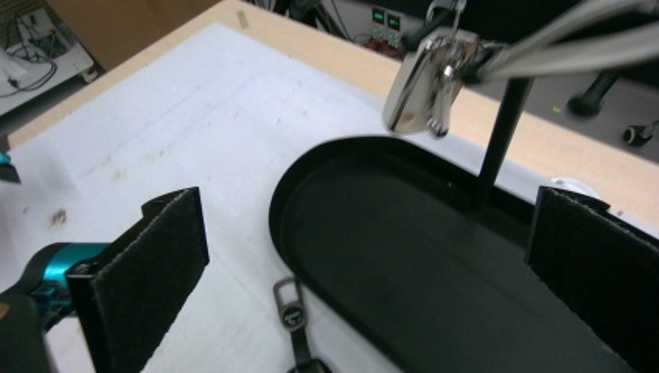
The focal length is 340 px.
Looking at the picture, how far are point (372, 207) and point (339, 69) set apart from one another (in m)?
0.23

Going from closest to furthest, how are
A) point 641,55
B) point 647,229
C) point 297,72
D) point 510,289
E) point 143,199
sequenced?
point 641,55 → point 510,289 → point 647,229 → point 143,199 → point 297,72

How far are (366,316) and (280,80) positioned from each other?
12.18 inches

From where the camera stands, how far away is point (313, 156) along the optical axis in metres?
0.32

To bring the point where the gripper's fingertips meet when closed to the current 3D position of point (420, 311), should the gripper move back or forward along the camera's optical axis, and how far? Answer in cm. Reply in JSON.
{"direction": "forward", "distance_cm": 13.7}

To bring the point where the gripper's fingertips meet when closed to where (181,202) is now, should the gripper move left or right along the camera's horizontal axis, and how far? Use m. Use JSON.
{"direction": "left", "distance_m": 0.044}

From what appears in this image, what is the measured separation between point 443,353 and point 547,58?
0.19 meters

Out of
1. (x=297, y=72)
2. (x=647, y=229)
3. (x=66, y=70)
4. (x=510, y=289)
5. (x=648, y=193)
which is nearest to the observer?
(x=510, y=289)

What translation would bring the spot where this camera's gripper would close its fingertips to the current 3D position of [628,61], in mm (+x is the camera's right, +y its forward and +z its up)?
(95, 5, 50)

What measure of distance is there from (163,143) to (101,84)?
23.1 cm

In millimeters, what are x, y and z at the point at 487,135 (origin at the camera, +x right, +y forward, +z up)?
(164, 350, 52)

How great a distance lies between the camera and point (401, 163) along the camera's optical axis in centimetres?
32.4

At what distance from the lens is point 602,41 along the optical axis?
0.403 feet

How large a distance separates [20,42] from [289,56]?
2.15 m

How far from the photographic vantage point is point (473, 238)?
0.895 feet

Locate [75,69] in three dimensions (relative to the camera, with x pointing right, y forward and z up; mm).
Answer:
(-1257, 1659, 579)

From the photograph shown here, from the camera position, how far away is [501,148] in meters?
0.21

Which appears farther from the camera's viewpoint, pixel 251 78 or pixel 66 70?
pixel 66 70

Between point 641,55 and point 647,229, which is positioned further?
point 647,229

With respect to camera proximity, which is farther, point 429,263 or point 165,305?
point 429,263

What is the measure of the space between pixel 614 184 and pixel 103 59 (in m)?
1.95

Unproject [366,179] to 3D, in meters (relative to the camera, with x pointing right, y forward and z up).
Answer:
(0.035, 0.323, 0.006)

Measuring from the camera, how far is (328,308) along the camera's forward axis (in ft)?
0.87

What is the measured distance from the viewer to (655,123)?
40.22 inches

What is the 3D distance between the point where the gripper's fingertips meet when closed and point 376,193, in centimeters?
20.3

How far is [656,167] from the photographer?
303mm

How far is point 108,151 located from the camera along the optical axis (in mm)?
417
